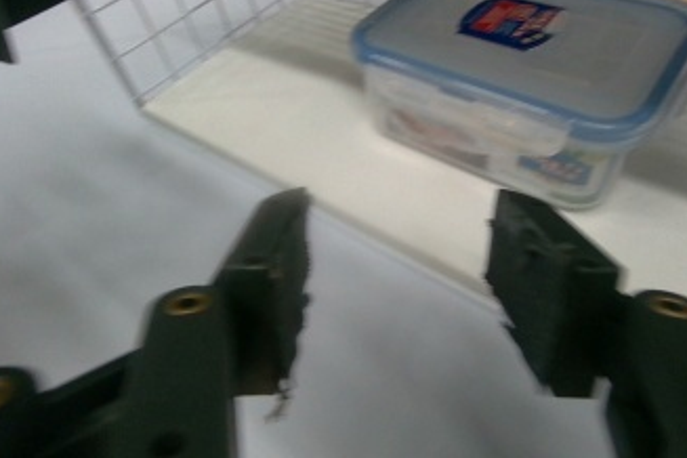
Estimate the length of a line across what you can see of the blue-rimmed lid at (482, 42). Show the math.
Physical size ≈ 12.2 cm
Edge pixels: (364, 21), (676, 78)
Size in the image = √((676 − 364)² + (78 − 21)²) = 317 px
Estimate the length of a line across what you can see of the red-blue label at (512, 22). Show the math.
Physical size ≈ 3.4 cm
Edge pixels: (469, 12), (547, 30)
Size in the image = √((547 − 469)² + (30 − 12)²) = 80 px
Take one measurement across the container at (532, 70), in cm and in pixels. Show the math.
Physical size ≈ 12.1 cm
Edge pixels: (355, 55), (678, 114)
Size in the image = √((678 − 355)² + (114 − 55)²) = 328 px
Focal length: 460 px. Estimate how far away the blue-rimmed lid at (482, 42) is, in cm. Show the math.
Distance from the camera = focal length × physical size / size in the image = 460 × 12.2 / 317 = 17.7 cm
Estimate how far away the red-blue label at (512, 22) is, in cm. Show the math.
Distance from the camera = focal length × physical size / size in the image = 460 × 3.4 / 80 = 19.6 cm
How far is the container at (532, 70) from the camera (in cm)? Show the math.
Distance from the camera = focal length × physical size / size in the image = 460 × 12.1 / 328 = 17.0 cm
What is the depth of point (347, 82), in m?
0.262
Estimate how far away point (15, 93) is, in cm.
32.9
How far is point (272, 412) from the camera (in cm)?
16.1
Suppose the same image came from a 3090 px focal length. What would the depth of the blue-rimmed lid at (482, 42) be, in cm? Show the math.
Distance from the camera = focal length × physical size / size in the image = 3090 × 12.2 / 317 = 118.9 cm
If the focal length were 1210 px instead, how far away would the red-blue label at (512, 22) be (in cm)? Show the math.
Distance from the camera = focal length × physical size / size in the image = 1210 × 3.4 / 80 = 51.4 cm
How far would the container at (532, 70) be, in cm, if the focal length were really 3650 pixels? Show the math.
Distance from the camera = focal length × physical size / size in the image = 3650 × 12.1 / 328 = 134.6 cm
